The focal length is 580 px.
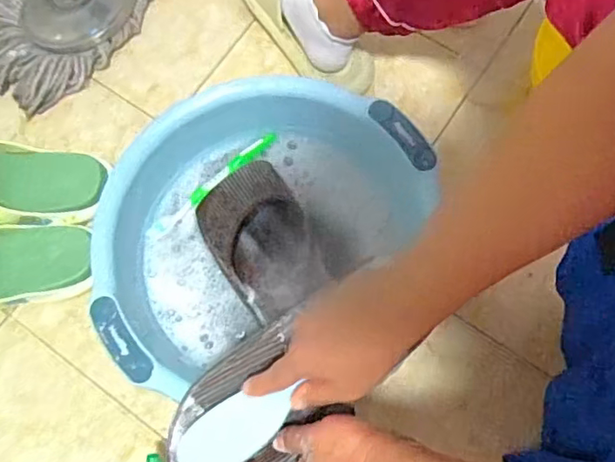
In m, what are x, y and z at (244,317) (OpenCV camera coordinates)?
(-0.071, 0.098, 0.659)

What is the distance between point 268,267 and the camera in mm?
647

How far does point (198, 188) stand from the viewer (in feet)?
2.286

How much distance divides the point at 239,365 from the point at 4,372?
0.353 meters

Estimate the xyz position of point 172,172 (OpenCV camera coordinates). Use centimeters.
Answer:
(-16.1, -7.0, 69.5)

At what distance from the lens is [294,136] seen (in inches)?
27.83

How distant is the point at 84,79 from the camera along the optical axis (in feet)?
2.621

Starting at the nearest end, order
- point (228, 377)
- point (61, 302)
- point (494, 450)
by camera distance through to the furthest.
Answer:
point (228, 377)
point (494, 450)
point (61, 302)

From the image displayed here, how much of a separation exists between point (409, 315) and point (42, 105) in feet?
2.035

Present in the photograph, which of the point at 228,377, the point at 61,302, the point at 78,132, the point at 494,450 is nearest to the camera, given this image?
the point at 228,377

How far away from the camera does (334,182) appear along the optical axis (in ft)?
2.266

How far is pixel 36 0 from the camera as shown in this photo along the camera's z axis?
76.9 cm

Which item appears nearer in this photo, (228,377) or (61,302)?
(228,377)

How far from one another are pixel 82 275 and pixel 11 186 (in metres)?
0.145

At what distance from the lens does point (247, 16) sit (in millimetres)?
814

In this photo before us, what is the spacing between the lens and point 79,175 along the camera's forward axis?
731 millimetres

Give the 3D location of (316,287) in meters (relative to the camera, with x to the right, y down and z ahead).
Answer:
(0.010, 0.062, 0.644)

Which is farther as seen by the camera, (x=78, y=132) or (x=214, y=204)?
(x=78, y=132)

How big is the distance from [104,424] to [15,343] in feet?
0.494

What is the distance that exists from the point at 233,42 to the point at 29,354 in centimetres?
48.3

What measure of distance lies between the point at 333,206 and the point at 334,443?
32.3 centimetres

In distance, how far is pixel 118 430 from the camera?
673 millimetres

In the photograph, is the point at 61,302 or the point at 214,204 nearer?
the point at 214,204
